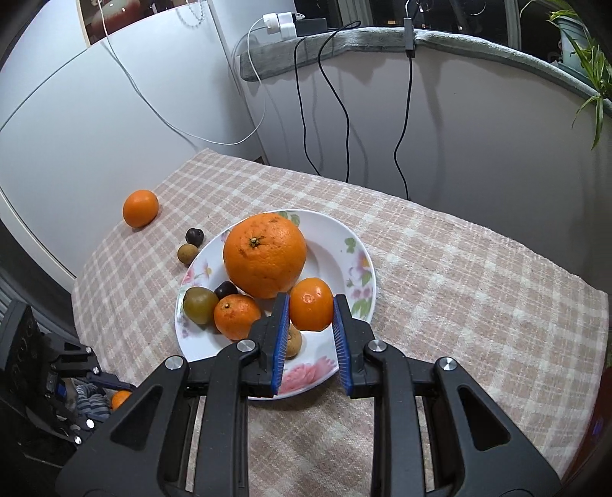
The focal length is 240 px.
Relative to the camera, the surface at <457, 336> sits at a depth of 15.1 centimeters.
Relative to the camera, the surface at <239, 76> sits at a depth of 47.7 centimeters.
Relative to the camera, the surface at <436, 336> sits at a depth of 15.7 centimeters.
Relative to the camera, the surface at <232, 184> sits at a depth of 35.5 centimeters.
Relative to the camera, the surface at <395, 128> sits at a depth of 36.6 centimeters.
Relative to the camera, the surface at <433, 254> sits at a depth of 20.5 centimeters.
